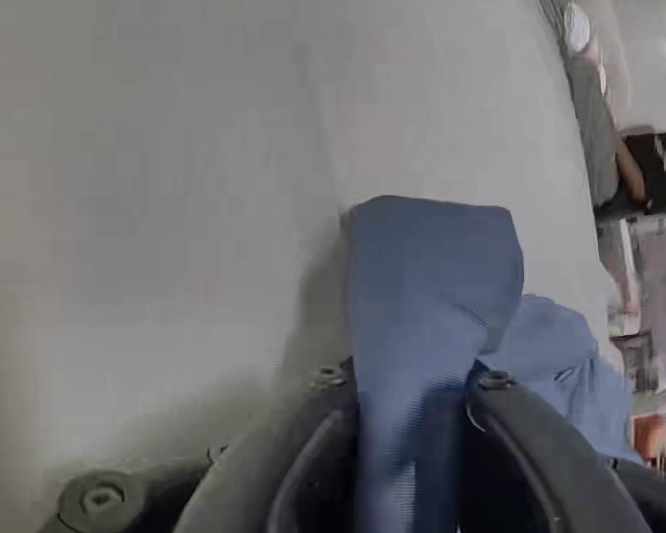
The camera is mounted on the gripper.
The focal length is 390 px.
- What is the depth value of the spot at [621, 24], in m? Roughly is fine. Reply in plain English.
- Somewhere near 2.2m.
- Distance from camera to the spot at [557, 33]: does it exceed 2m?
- no
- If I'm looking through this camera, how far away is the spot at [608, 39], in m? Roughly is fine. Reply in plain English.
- 2.2m, roughly.
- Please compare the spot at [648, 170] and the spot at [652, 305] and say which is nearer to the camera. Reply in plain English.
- I'd say the spot at [648, 170].
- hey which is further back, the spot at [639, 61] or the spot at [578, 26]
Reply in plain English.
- The spot at [639, 61], by depth.
